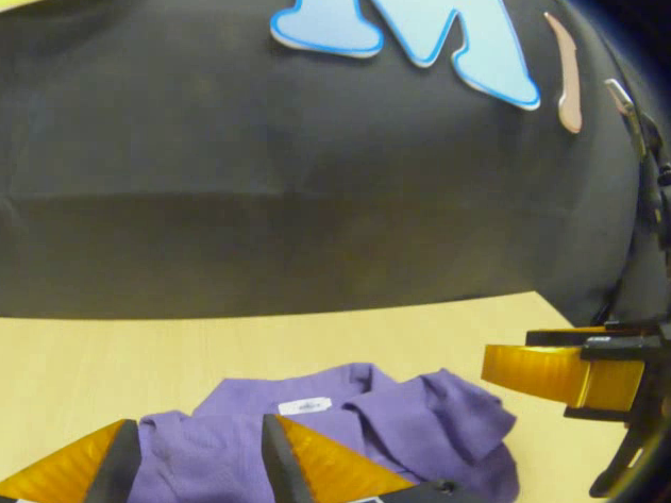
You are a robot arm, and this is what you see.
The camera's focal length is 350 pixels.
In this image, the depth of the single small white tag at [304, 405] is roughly 30.5cm.
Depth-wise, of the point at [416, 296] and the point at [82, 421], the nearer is the point at [82, 421].
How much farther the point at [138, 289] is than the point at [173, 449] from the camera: 15.9cm.
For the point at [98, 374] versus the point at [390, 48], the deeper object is the point at [390, 48].
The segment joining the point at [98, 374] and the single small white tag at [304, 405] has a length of 22.8cm.
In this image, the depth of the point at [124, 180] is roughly 31.4cm.
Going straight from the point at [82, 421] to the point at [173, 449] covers 10.6cm.
